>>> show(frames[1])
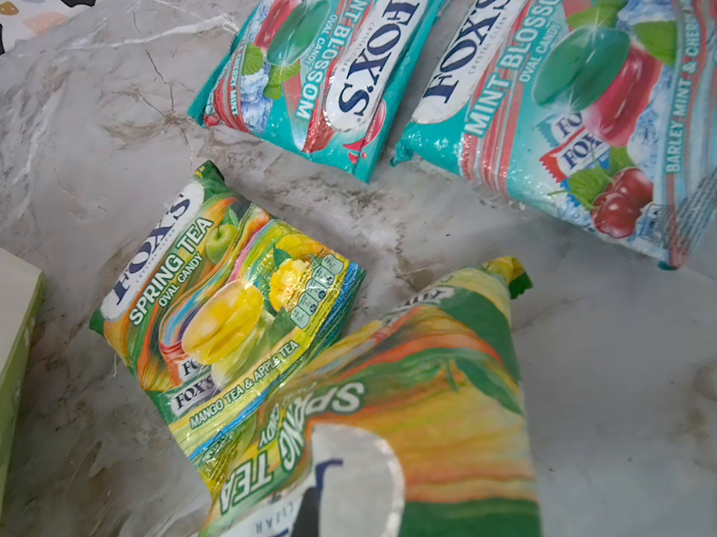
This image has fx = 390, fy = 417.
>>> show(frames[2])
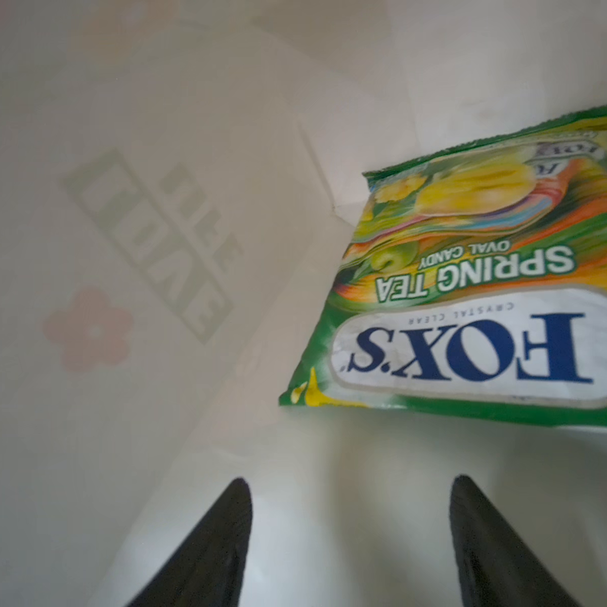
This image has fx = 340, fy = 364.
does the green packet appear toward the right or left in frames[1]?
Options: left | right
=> left
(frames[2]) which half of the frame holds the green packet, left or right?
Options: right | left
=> right
